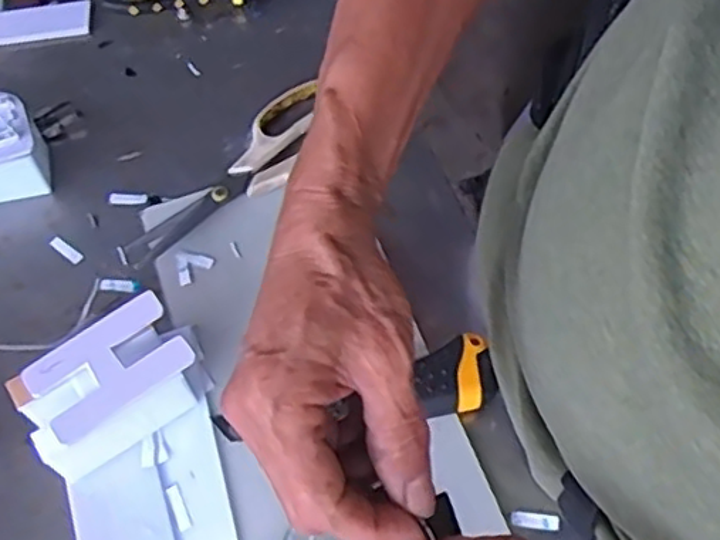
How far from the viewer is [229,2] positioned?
24.09 inches

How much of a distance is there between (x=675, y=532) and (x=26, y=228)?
0.428 meters

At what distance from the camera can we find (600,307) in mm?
279

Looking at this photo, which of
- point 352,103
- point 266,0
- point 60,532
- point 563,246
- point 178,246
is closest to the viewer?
point 563,246

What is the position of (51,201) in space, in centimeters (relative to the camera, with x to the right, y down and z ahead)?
(-20.8, -4.7, 53.4)

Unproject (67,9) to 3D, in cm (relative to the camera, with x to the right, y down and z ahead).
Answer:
(-22.4, -20.0, 60.6)

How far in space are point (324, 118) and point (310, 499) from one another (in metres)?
0.151

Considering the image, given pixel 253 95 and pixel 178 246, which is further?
pixel 253 95

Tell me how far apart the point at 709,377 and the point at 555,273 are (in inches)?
2.77

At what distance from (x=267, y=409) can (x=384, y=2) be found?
0.175 metres

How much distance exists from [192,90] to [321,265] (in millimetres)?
325

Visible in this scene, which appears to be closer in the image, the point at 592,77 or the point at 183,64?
the point at 592,77

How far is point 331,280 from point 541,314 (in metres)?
0.082

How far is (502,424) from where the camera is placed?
18.20 inches

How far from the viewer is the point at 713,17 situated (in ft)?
0.855

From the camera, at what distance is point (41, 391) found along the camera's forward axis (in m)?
0.423

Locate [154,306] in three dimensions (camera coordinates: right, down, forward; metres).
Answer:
(-0.116, 0.020, 0.445)

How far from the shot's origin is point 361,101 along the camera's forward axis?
332mm

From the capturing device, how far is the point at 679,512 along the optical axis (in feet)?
0.909

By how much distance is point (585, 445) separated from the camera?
0.309 m

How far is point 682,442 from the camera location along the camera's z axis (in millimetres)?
256

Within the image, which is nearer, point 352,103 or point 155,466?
point 352,103

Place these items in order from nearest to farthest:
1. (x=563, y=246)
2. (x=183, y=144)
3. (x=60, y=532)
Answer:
(x=563, y=246) < (x=60, y=532) < (x=183, y=144)
